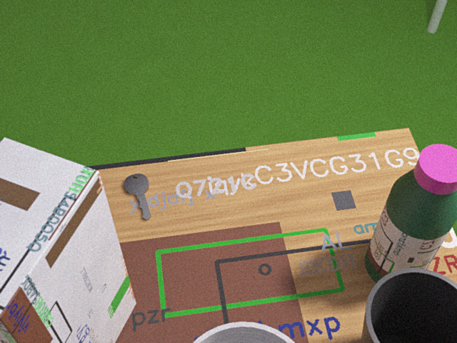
Input: does the spot at (20, 294) sit closer to the lens than the key at (138, 191) does
Return a boolean.
Output: true
Input: How far does the spot at (354, 235) lie from the point of view of this shot? No need to be exact. Use a full sentence.
Output: Looking through the camera, the spot at (354, 235) is about 500 mm away.
Input: Depth reading at the bottle at (415, 215)? No need to be exact. Tell me briefly.
Output: The scene depth at the bottle at (415, 215) is 393 mm.
Input: What depth does the camera see the spot at (375, 213) at? No need to be exact. Use a full sentence.
Output: From the lens, the spot at (375, 213) is about 513 mm away.
Input: I need to know which of the spot at (260, 36) and the spot at (215, 227) is farther from the camera. Use a full sentence.
Output: Depth comparison of the spot at (260, 36) and the spot at (215, 227): the farther is the spot at (260, 36).
Input: Estimate depth: the spot at (397, 299). No need to be exact. Use a full sentence.
Output: Seen from the camera, the spot at (397, 299) lies at a depth of 409 mm.
Input: how far away is the spot at (174, 44) from the camera in this shot
No need to be exact. Tell me briefly.
Output: The depth of the spot at (174, 44) is 1821 mm.
